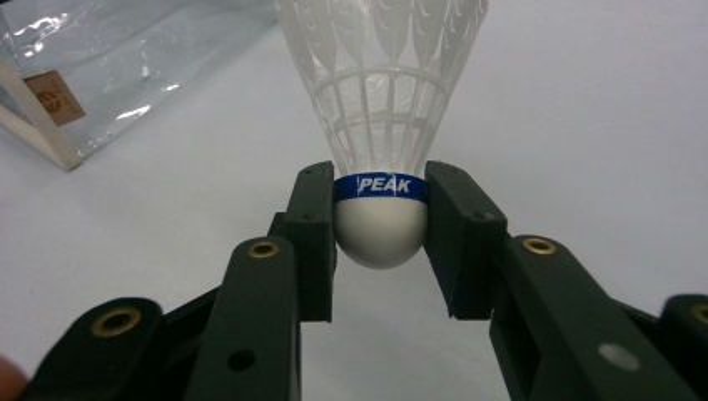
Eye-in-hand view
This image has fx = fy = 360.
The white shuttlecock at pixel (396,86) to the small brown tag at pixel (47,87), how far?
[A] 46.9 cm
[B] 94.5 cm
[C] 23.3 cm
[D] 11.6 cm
[C] 23.3 cm
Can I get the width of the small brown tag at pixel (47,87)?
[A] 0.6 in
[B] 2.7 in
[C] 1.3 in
[A] 0.6 in
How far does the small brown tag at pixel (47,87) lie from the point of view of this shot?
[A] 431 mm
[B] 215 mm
[B] 215 mm
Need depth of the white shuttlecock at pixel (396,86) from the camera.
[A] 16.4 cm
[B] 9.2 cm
[B] 9.2 cm
